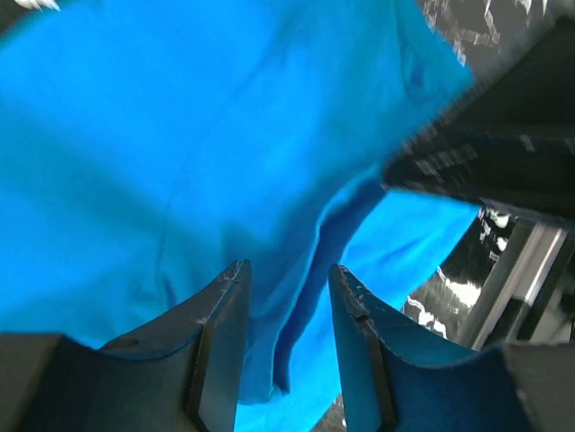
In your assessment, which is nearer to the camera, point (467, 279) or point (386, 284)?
point (386, 284)

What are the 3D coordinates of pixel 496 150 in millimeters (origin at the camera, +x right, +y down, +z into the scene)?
(68, -21, 128)

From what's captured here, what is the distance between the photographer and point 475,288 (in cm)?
27.0

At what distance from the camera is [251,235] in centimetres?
18.7

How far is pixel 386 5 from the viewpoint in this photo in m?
0.219

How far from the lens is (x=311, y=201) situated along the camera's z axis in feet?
0.653

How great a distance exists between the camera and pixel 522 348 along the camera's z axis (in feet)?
0.108

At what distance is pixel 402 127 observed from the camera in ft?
0.721

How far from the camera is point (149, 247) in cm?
16.6

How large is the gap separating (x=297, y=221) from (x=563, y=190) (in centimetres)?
11.2

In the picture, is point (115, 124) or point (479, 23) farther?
point (479, 23)

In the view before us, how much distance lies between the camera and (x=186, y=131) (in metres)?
0.172

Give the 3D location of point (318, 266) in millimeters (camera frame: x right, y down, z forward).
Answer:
(15, 25, 196)

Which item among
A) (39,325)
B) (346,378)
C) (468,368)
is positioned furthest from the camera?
(39,325)

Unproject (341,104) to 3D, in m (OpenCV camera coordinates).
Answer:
(0.028, -0.057, 0.204)

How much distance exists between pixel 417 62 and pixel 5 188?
215mm

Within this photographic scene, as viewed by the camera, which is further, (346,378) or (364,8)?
(364,8)

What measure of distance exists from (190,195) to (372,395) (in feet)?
0.404

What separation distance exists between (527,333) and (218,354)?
0.284 meters

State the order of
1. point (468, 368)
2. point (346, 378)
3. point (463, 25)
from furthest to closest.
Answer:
point (463, 25) > point (346, 378) > point (468, 368)

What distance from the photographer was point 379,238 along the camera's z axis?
0.213 meters

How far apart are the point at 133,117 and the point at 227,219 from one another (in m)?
0.058
